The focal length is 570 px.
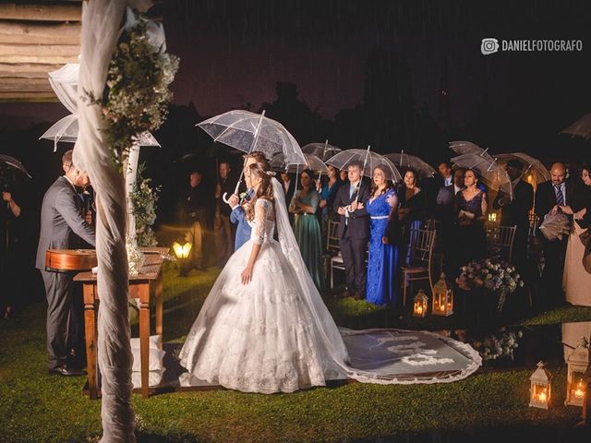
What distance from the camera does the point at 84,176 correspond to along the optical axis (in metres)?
5.69

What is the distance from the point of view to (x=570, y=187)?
29.3 feet

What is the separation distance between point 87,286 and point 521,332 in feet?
17.1

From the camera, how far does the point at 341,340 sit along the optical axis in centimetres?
579

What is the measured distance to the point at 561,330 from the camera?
7148 mm

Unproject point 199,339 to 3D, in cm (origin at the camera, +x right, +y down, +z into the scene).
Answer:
(-90, 111, 536)

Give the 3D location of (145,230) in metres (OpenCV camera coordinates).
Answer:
(-1.74, 0.10, 6.57)

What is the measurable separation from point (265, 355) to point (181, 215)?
7.03 metres

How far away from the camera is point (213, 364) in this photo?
5.18 meters

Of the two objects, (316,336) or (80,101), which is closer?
(80,101)

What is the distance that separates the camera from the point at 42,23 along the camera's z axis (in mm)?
3510

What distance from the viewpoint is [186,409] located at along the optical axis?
15.5 ft

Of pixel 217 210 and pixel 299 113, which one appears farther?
pixel 299 113

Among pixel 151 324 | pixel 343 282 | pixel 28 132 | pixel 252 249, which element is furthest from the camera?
pixel 28 132

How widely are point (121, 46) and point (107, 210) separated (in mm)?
896

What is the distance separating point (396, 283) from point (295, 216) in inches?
80.2

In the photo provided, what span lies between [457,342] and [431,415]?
208cm

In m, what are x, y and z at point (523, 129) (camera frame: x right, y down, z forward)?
(8.92, -3.60, 22.27)

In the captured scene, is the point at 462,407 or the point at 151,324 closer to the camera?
the point at 462,407

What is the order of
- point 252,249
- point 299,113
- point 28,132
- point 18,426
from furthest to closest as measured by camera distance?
point 299,113 > point 28,132 > point 252,249 > point 18,426

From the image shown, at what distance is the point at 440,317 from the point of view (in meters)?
7.93

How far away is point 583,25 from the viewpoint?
61.9 ft

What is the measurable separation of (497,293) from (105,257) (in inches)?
250
